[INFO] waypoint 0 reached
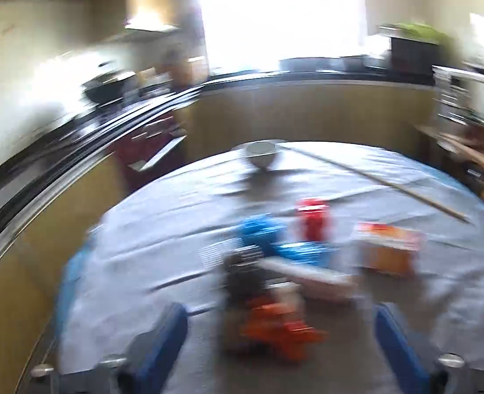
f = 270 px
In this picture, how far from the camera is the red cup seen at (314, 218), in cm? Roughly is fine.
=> Looks like 40 cm.
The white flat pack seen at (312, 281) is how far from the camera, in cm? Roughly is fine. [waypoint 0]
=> 30 cm from the camera.
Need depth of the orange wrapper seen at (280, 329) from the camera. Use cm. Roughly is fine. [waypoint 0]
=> Estimated at 24 cm.
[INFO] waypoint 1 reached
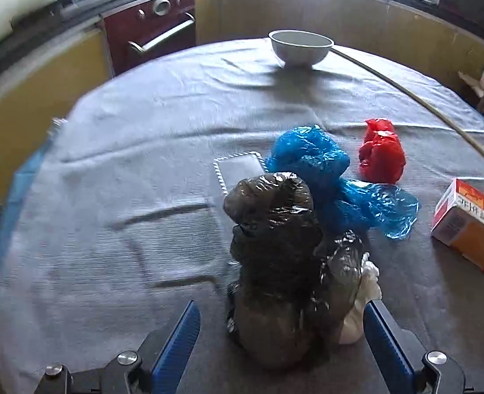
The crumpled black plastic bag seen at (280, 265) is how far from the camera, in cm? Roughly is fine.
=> That's 14 cm.
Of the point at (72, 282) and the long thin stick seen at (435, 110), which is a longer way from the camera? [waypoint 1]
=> the long thin stick seen at (435, 110)
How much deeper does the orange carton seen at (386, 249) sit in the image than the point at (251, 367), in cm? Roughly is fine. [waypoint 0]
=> Around 7 cm deeper.
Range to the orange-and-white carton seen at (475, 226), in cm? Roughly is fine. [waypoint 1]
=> 18 cm or so.
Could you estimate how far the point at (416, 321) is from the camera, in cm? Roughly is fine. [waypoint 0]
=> I'd say 25 cm.
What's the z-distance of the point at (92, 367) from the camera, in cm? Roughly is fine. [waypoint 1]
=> I'd estimate 15 cm.
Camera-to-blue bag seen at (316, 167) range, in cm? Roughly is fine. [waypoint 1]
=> The camera is 20 cm from the blue bag seen at (316, 167).
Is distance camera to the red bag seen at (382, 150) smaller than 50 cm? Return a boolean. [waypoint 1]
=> true
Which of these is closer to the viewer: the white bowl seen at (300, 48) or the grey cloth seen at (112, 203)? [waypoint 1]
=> That's the grey cloth.
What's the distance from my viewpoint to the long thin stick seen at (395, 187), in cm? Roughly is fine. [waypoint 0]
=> It's roughly 53 cm from the lens.
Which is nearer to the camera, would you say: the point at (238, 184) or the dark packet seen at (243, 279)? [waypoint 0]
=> The dark packet seen at (243, 279).
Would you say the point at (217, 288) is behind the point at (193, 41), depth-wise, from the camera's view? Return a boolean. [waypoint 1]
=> false
